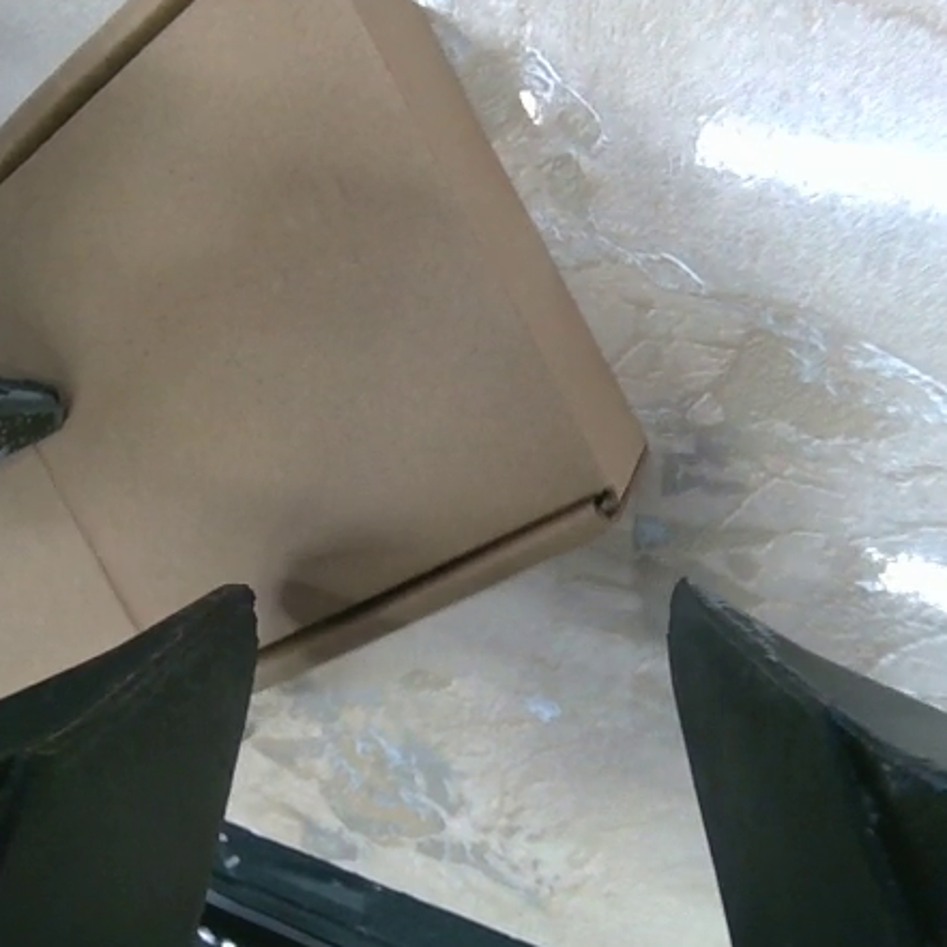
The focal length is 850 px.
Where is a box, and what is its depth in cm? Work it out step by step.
Position in the image: (245, 230)
Edges: (21, 109), (307, 667)
Apparent size = sqrt((307 - 21)^2 + (667 - 109)^2) = 627 px
Real size: about 11.3 cm
Distance = focal length * real size / apparent size = 850 * 11.3 / 627 = 15.3 cm
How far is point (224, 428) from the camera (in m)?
0.152
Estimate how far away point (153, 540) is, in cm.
16.3
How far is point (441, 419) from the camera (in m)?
0.139
